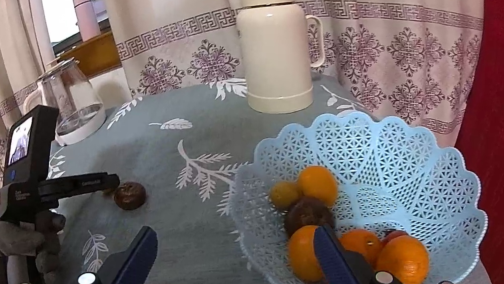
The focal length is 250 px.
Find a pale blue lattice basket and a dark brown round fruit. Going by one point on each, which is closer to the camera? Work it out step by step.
Pale blue lattice basket: at (398, 181), depth ≈ 21.4 cm
Dark brown round fruit: at (307, 212), depth ≈ 18.6 cm
Depths: 18.6 < 21.4
Closer: dark brown round fruit
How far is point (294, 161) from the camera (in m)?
0.251
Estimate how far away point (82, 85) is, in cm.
48.5
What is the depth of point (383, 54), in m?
0.594
